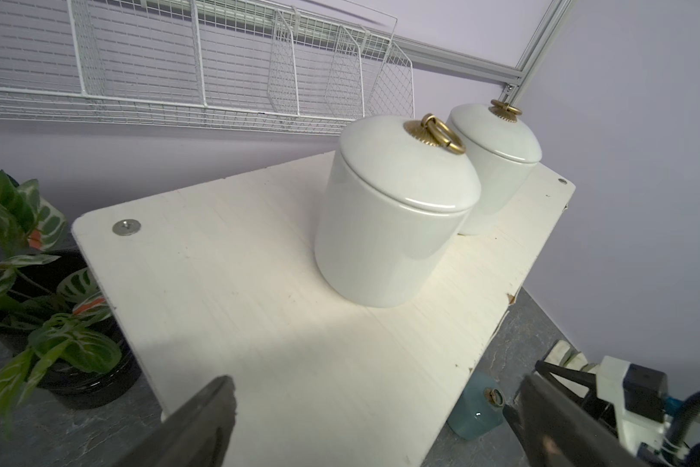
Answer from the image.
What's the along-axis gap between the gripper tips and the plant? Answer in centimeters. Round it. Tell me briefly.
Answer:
Something like 10 cm.
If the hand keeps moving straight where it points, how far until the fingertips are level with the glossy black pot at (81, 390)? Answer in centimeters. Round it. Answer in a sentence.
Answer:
That'd be 15 cm.
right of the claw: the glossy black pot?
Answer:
Nope.
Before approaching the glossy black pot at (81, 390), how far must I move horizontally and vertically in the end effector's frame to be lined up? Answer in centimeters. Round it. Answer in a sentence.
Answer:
The gripper should go 33 cm left and 22 cm down.
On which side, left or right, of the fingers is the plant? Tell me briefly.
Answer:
Left for the plant.
